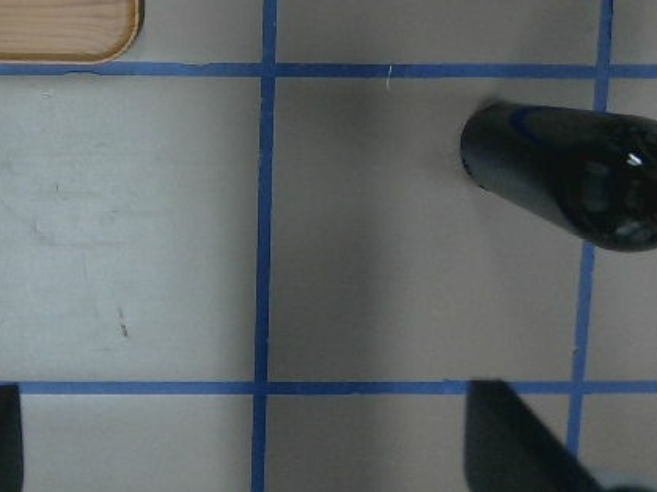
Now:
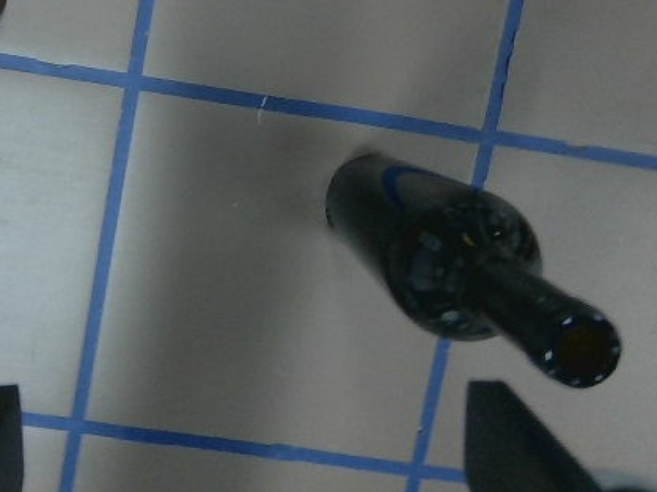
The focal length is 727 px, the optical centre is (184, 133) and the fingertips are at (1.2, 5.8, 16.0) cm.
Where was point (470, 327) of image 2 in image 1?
[642, 237]
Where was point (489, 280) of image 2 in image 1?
out of view
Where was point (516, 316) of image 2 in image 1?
out of view
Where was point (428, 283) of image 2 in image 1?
[603, 204]
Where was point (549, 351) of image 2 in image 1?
out of view
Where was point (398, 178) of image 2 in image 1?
[526, 119]
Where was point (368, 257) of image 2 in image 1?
[528, 192]
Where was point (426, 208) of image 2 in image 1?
[586, 139]
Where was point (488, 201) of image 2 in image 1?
[640, 125]
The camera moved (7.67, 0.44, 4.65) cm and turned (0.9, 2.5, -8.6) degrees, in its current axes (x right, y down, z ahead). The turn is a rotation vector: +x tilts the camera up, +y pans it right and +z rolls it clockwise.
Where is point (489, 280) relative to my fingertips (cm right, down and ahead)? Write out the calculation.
Same point in image 1: out of view, so can't triangulate
Depth by eye ~ 29.4 cm
Right of the camera = (x - centre x) * depth / focal length = (489 - 184) * 29.4 / 727 = 12.3 cm
Down from the camera = (y - centre y) * depth / focal length = (280 - 133) * 29.4 / 727 = 5.9 cm
Offset = (right, down, depth) - fingertips = (12.3, 5.9, 29.4) - (1.2, 5.8, 16.0) = (11.1, 0.1, 13.4) cm
Is that point where the fingertips would close? no
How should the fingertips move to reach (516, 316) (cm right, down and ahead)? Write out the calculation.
Same point in image 1: out of view, so can't triangulate
Depth by eye ~ 26.5 cm
Right of the camera = (x - centre x) * depth / focal length = (516 - 184) * 26.5 / 727 = 12.1 cm
Down from the camera = (y - centre y) * depth / focal length = (316 - 133) * 26.5 / 727 = 6.7 cm
Offset = (right, down, depth) - fingertips = (12.1, 6.7, 26.5) - (1.2, 5.8, 16.0) = (10.9, 0.9, 10.5) cm
Is that point where the fingertips would close? no
